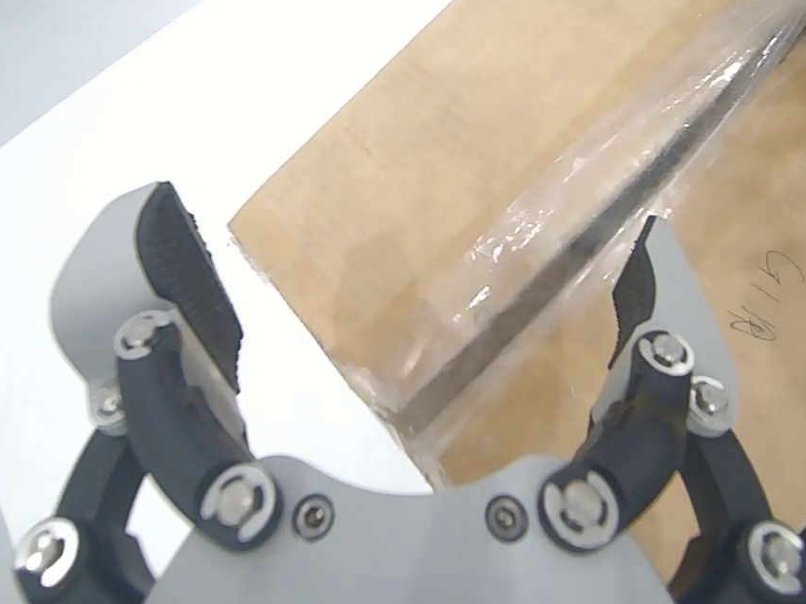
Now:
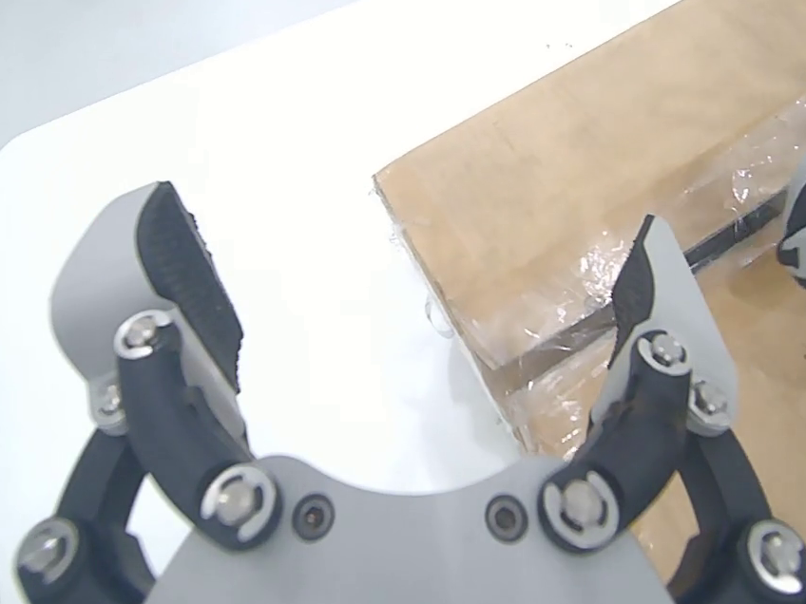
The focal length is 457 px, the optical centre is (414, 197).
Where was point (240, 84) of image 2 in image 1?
[148, 90]
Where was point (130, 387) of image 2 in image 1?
on the gripper
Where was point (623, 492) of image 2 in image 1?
on the gripper
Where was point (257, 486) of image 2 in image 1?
on the gripper
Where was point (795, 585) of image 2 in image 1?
on the gripper
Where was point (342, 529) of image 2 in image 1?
on the gripper
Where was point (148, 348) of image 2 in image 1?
on the gripper
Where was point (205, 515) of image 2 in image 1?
on the gripper
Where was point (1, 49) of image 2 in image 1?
out of view
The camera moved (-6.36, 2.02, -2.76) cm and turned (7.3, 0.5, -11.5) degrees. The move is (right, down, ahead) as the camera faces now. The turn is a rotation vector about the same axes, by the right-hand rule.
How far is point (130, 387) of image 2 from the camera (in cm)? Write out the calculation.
Same point in image 1: it moves with the camera, so can't triangulate
Depth by eye ≈ 7.0 cm
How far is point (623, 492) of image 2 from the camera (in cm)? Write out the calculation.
Same point in image 1: it moves with the camera, so can't triangulate
Depth by eye ≈ 6.2 cm
